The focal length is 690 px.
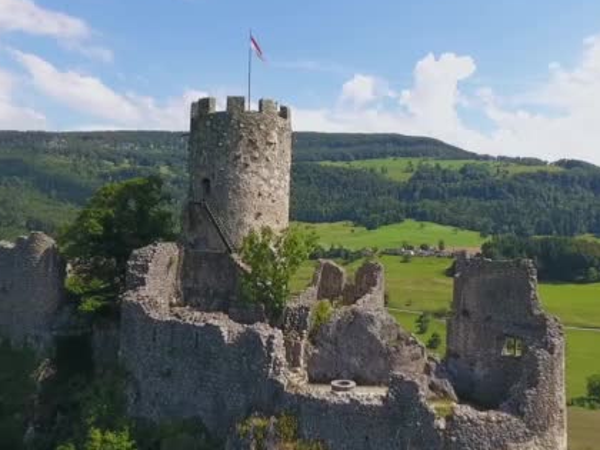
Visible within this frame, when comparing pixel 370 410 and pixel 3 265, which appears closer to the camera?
pixel 370 410

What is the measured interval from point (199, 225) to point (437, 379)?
39.4 ft

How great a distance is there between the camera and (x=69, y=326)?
86.2 ft

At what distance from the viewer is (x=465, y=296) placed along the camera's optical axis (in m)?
25.4

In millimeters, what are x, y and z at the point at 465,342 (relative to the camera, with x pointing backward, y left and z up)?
(-25078, -6076, -4314)

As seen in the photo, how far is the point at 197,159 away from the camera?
1151 inches

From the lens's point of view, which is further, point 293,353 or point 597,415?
point 597,415

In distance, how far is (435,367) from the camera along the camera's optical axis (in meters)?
24.0

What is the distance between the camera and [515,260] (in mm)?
23494

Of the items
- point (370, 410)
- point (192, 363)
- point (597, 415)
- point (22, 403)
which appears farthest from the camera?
point (597, 415)

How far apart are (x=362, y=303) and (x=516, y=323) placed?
5822mm

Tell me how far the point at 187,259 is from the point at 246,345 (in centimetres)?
850

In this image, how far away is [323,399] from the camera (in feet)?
59.4

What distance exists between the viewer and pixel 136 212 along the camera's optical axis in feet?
95.9

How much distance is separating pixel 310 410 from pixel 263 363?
6.52 ft

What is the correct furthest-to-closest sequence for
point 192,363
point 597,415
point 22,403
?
point 597,415
point 22,403
point 192,363

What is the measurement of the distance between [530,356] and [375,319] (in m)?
6.14

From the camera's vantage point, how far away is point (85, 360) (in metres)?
25.7

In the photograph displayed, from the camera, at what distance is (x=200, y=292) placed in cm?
2734

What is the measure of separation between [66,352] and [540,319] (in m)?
17.1

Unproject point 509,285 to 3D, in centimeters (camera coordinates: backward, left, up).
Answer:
(-2392, -736, -211)

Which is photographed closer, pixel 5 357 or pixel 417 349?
pixel 417 349

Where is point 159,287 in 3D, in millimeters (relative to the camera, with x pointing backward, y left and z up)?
(-25536, 5200, -2327)
